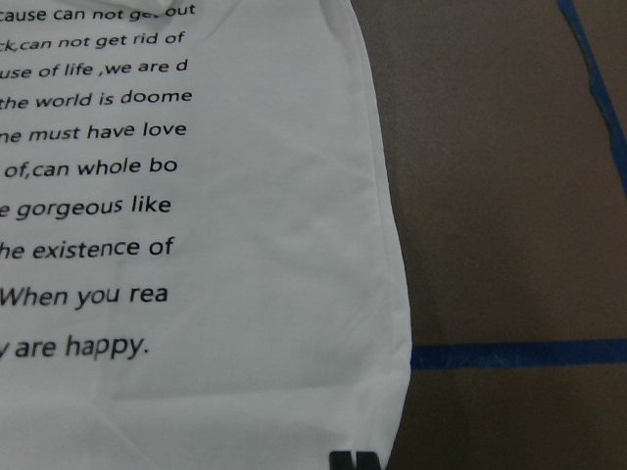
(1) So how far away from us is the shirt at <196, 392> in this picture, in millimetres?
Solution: 184 millimetres.
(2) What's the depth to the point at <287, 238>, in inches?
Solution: 8.3 inches.
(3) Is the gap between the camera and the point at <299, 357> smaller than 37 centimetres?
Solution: Yep.
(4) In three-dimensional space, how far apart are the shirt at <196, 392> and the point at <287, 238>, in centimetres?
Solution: 7.7 centimetres.
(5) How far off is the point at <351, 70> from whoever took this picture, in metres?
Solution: 0.252 metres.
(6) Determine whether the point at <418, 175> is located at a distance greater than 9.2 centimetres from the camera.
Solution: Yep.
